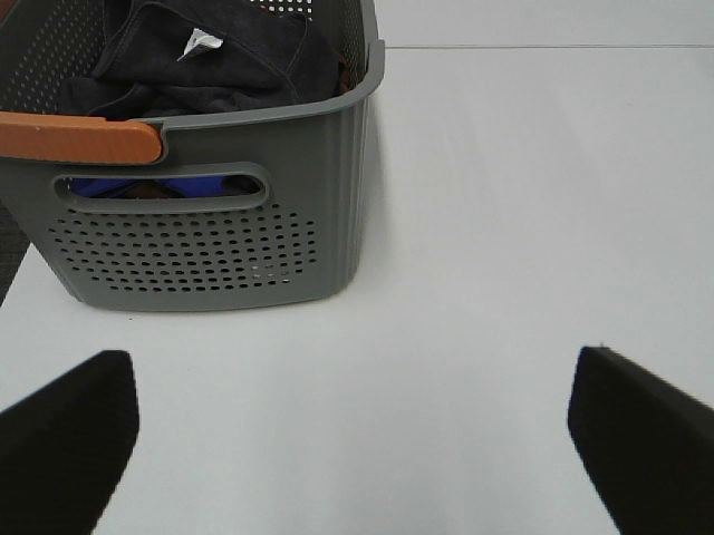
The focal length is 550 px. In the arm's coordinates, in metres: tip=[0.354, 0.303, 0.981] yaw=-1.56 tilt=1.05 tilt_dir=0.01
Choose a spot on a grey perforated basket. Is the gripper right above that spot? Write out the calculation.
Grey perforated basket: pixel (202, 239)
Going straight down, the gripper lands: below the picture
Offset right in the picture ≈ -0.096 m
Offset up in the picture ≈ 0.179 m
Picture right, in the arm's axes = (cos(yaw), sin(yaw)) = (cos(-1.56), sin(-1.56)) = (0.011, -1.000)
Picture up, in the arm's axes = (-sin(yaw), cos(yaw)) = (1.000, 0.011)
Move = offset right × picture right + offset up × picture up = -0.096 × (0.011, -1.000) + 0.179 × (1.000, 0.011) = (0.178, 0.098) m
New position = tip + move = (0.354, 0.303) + (0.178, 0.098) = (0.532, 0.401) m
Length of the move = √(0.178² + 0.098²) = 0.203 m
Lined up (within 0.02 m)? 0.203 ≥ 0.02, so no
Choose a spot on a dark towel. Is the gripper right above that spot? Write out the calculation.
Dark towel: pixel (213, 61)
Going straight down, the gripper lands: below the picture
Offset right in the picture ≈ -0.112 m
Offset up in the picture ≈ 0.354 m
Picture right, in the arm's axes = (cos(yaw), sin(yaw)) = (cos(-1.56), sin(-1.56)) = (0.011, -1.000)
Picture up, in the arm's axes = (-sin(yaw), cos(yaw)) = (1.000, 0.011)
Move = offset right × picture right + offset up × picture up = -0.112 × (0.011, -1.000) + 0.354 × (1.000, 0.011) = (0.353, 0.116) m
New position = tip + move = (0.354, 0.303) + (0.353, 0.116) = (0.707, 0.419) m
Length of the move = √(0.353² + 0.116²) = 0.372 m
Lined up (within 0.02 m)? 0.372 ≥ 0.02, so no
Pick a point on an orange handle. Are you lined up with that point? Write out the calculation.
Orange handle: pixel (78, 138)
Going straight down, the gripper lands: below the picture
Offset right in the picture ≈ -0.138 m
Offset up in the picture ≈ 0.168 m
Picture right, in the arm's axes = (cos(yaw), sin(yaw)) = (cos(-1.56), sin(-1.56)) = (0.011, -1.000)
Picture up, in the arm's axes = (-sin(yaw), cos(yaw)) = (1.000, 0.011)
Move = offset right × picture right + offset up × picture up = -0.138 × (0.011, -1.000) + 0.168 × (1.000, 0.011) = (0.166, 0.140) m
New position = tip + move = (0.354, 0.303) + (0.166, 0.140) = (0.520, 0.443) m
Length of the move = √(0.166² + 0.140²) = 0.217 m
Lined up (within 0.02 m)? 0.217 ≥ 0.02, so no
